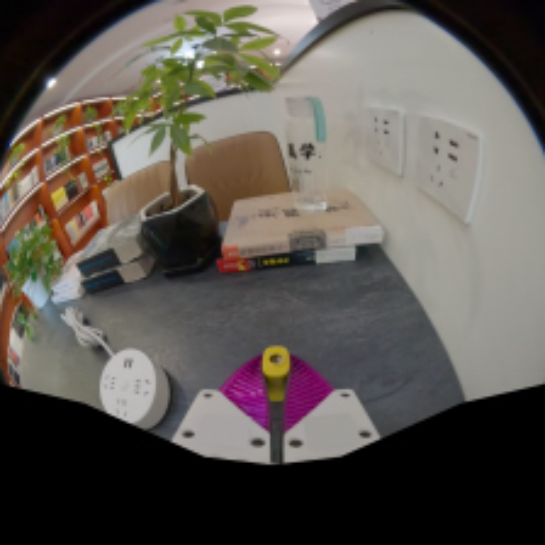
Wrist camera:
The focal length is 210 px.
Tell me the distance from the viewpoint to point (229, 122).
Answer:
Estimated at 105.0 cm.
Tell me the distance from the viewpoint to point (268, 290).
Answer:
Estimated at 28.8 cm.
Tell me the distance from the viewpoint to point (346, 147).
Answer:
Estimated at 34.3 cm.
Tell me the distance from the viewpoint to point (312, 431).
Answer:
Estimated at 6.7 cm.
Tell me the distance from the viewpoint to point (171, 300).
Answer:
Estimated at 30.1 cm.
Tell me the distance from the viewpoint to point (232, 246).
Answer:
Estimated at 29.0 cm.
